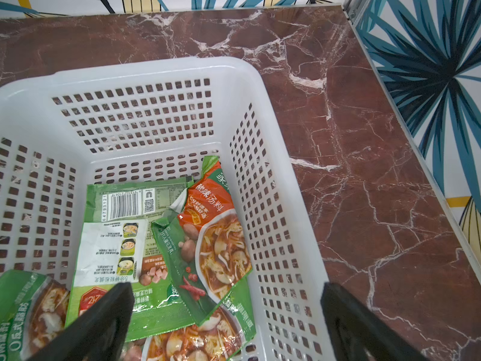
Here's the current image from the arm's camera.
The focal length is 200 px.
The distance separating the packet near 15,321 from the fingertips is 189 mm.
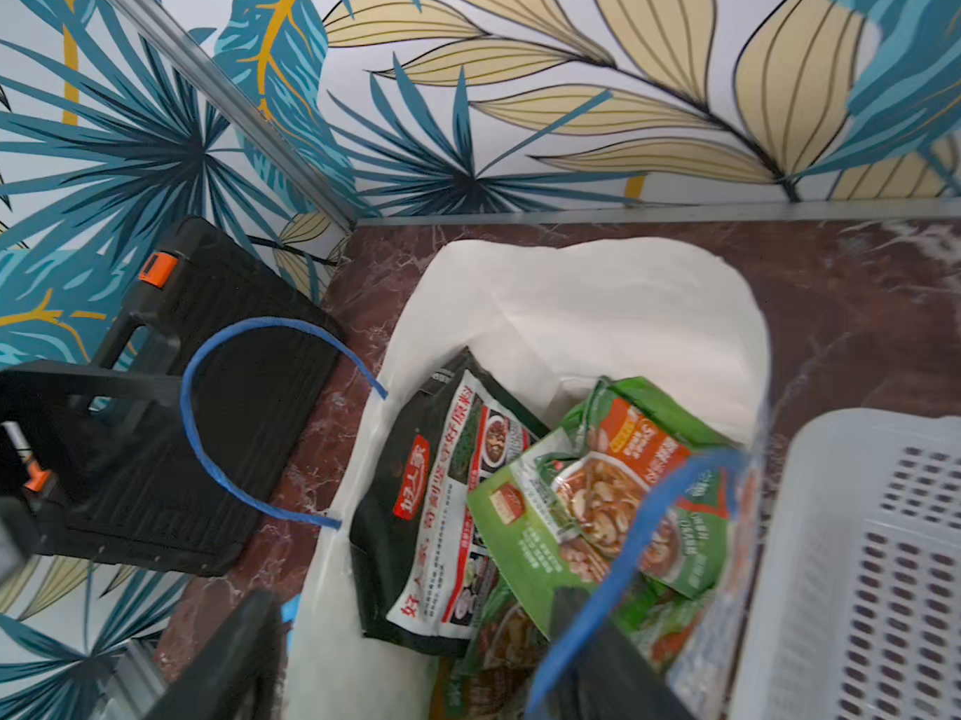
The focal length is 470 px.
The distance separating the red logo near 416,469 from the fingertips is 209 mm.
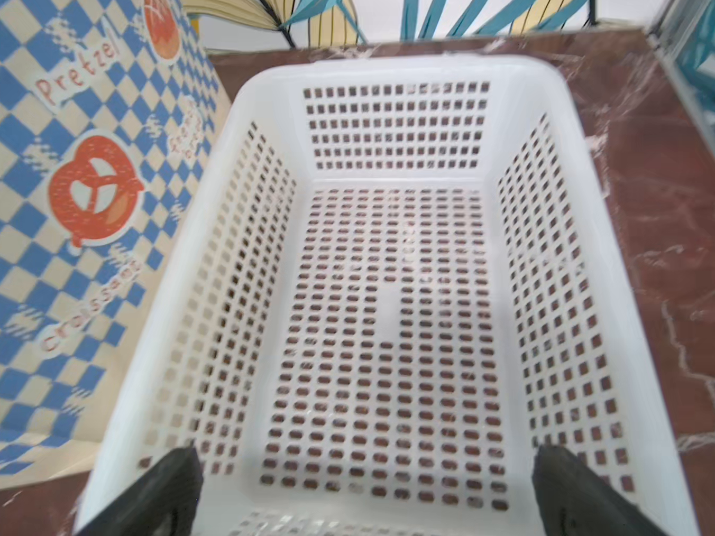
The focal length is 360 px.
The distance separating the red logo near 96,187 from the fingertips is 199 mm.
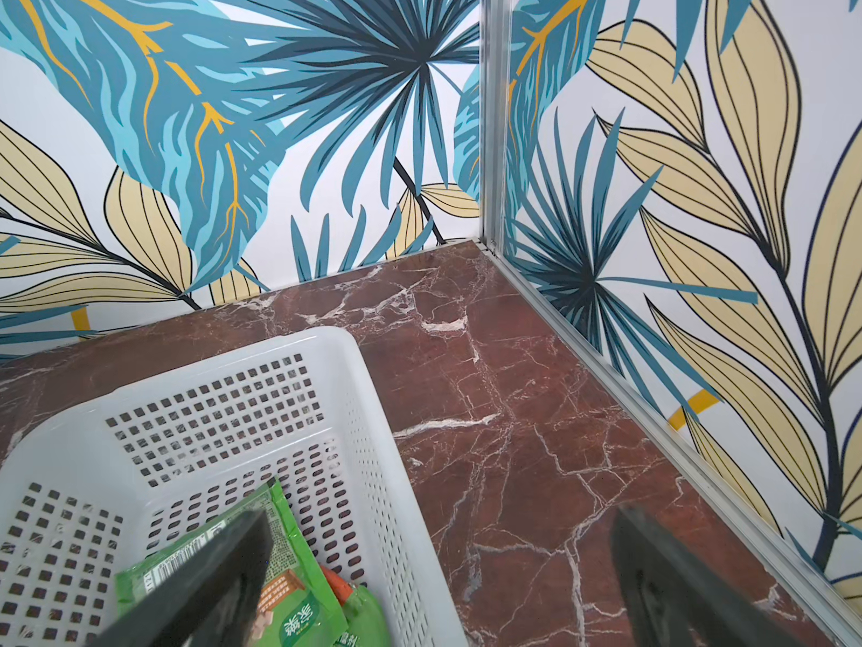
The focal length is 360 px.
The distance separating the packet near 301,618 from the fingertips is 238 mm.
